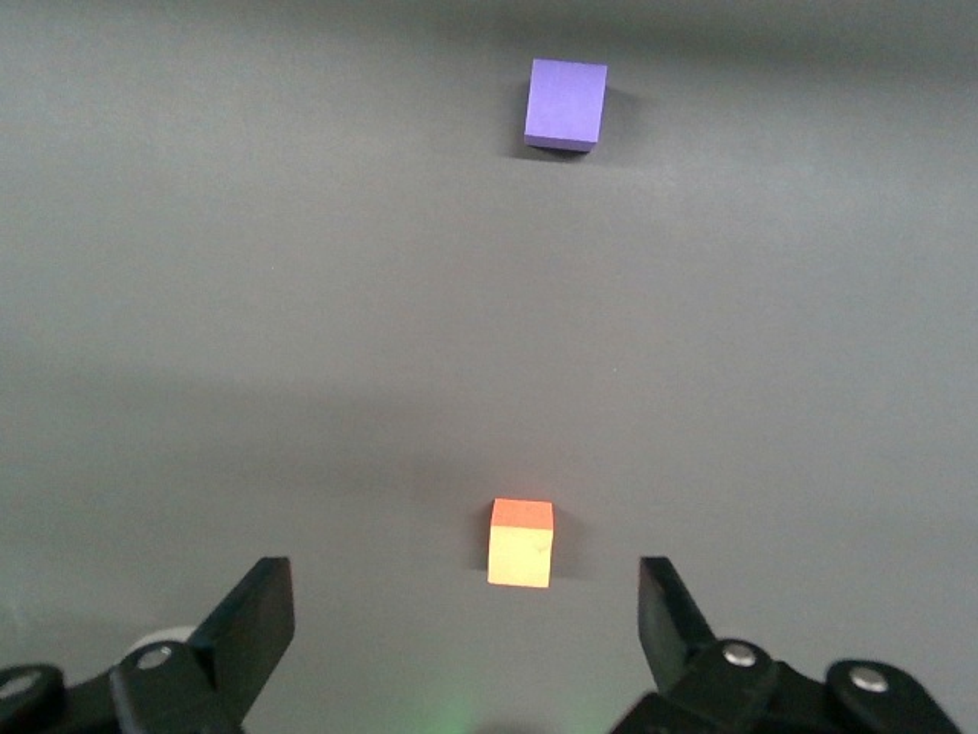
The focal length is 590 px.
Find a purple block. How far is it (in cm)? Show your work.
Pixel: (564, 104)
Opposite edges: (528, 101), (602, 110)
Size in the image = √((602 − 528)² + (110 − 101)²) = 75 px
True size ≈ 6.1 cm
Distance from the camera = focal length × true size / size in the image = 590 × 6.1 / 75 = 48.0 cm
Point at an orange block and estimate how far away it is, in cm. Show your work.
Pixel: (521, 543)
Opposite edges: (518, 585), (523, 500)
Size in the image = √((523 − 518)² + (585 − 500)²) = 85 px
True size ≈ 8.3 cm
Distance from the camera = focal length × true size / size in the image = 590 × 8.3 / 85 = 57.6 cm
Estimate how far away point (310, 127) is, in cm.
55.4
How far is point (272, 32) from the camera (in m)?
0.538
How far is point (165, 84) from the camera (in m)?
0.554
